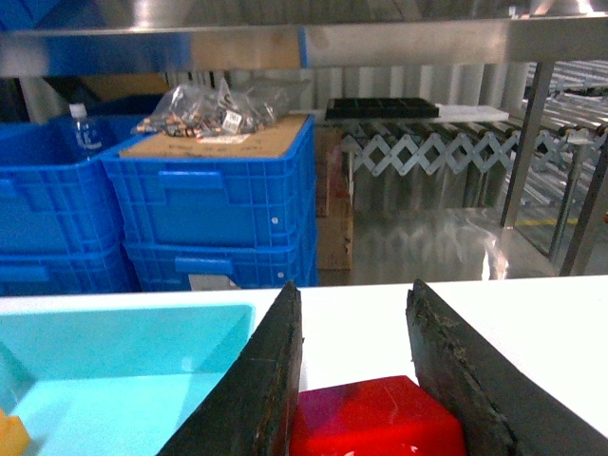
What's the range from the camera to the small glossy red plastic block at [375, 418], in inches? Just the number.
2.8

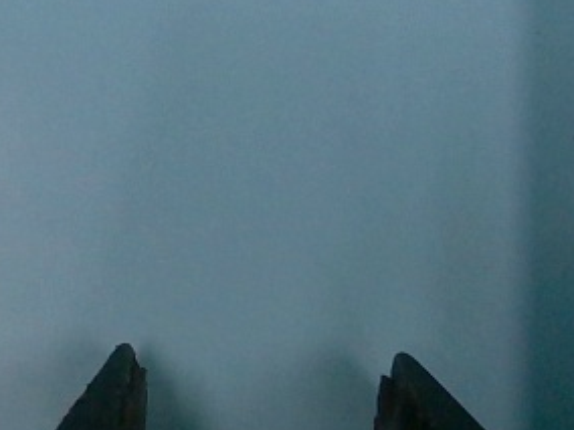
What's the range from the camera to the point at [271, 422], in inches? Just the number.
4.1

